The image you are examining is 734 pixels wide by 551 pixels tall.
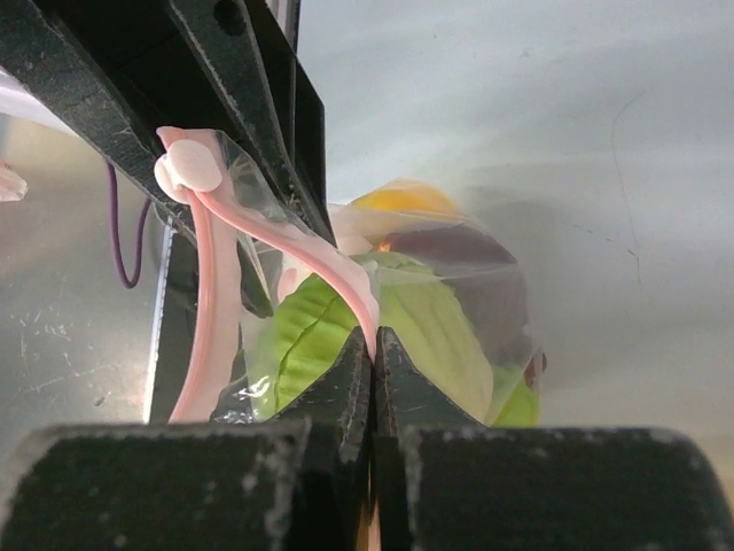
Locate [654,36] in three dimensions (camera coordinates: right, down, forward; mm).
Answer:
(246, -205, 414)

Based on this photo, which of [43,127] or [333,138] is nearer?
[333,138]

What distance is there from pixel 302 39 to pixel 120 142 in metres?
0.46

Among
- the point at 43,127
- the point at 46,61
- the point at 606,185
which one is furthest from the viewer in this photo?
the point at 43,127

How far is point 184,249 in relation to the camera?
1.710 ft

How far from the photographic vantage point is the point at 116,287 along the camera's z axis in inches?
21.41

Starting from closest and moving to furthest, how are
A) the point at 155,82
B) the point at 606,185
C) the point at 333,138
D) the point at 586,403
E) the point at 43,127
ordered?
1. the point at 155,82
2. the point at 586,403
3. the point at 606,185
4. the point at 333,138
5. the point at 43,127

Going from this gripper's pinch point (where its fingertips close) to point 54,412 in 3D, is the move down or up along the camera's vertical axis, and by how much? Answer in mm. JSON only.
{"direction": "down", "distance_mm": 129}

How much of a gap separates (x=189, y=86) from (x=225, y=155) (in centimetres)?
3.0

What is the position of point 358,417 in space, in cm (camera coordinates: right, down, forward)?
(-0.1, 2.3, 8.2)

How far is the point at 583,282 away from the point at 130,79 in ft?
1.13

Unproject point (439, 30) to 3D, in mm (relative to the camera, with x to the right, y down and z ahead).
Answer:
(72, -243, 487)

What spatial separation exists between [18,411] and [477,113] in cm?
58.1

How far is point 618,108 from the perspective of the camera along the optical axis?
40.9 centimetres

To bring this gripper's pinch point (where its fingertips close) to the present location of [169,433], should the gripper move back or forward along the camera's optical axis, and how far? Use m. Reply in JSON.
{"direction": "back", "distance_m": 0.115}

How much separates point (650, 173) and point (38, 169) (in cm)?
69.9

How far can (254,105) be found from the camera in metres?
0.14

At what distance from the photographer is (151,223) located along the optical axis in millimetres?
548

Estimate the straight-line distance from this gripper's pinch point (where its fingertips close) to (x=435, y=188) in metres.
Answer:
0.32

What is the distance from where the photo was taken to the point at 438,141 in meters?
0.46

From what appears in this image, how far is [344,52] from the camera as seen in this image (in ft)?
1.71

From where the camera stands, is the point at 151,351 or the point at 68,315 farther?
the point at 68,315

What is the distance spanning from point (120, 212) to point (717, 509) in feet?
2.04

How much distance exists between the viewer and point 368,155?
0.48 metres

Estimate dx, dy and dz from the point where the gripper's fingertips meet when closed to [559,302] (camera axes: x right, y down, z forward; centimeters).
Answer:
(15.0, 0.4, 23.9)

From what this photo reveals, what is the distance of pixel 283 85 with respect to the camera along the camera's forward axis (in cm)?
17.3
